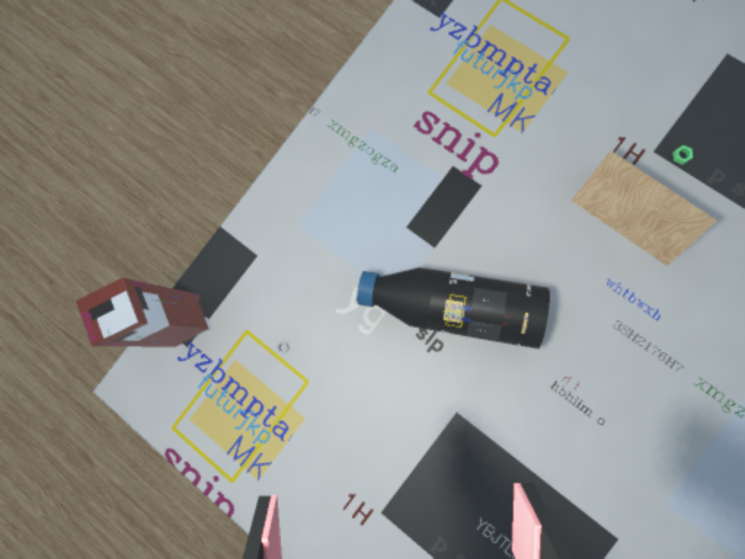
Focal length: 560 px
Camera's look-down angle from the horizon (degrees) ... 79
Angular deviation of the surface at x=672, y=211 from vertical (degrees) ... 38
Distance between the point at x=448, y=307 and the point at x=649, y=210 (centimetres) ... 18
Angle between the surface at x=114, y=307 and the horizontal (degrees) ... 0
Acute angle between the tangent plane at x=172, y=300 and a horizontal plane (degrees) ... 90
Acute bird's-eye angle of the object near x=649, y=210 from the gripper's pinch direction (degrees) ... 41
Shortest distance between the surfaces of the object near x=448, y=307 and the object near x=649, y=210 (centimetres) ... 8
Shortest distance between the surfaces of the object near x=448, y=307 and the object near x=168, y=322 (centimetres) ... 14
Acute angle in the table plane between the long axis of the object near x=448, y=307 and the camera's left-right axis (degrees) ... 10
